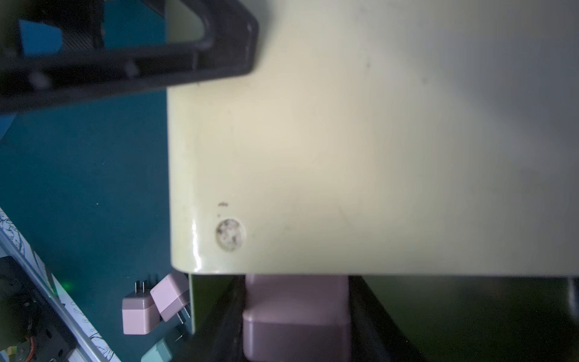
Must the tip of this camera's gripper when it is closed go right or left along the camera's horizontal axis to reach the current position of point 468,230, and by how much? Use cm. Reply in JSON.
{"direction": "right", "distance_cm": 4.6}

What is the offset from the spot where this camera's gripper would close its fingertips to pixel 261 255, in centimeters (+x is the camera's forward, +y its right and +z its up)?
(-3.2, -1.3, 2.8)

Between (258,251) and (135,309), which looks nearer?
(258,251)

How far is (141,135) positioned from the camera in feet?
1.089

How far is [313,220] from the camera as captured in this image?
0.062 metres

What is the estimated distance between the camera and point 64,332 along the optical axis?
0.318 m

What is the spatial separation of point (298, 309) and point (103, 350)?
424mm

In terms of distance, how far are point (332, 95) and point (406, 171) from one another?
0.031m

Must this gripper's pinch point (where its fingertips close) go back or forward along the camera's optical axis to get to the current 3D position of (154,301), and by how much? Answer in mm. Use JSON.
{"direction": "forward", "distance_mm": 184}

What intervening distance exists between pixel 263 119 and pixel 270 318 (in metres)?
0.066

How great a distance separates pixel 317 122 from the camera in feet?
0.205

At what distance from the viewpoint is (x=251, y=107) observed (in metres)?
0.065

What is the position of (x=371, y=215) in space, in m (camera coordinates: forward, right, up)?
(0.061, 0.025, -0.011)

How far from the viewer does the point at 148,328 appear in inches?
11.10

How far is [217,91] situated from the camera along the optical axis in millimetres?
66

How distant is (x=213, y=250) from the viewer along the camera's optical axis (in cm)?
6.5

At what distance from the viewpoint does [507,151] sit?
5.8 cm

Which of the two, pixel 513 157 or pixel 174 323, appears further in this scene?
pixel 174 323

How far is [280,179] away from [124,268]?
0.382 m

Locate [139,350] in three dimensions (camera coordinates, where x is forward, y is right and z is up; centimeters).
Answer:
(30.2, -22.2, -24.2)

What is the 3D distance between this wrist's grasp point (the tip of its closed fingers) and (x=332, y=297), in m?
0.025

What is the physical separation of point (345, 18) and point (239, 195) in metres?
0.061

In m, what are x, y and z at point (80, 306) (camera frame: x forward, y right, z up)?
(0.324, -0.333, -0.195)

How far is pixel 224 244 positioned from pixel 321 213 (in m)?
0.032

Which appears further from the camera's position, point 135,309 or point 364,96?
point 135,309
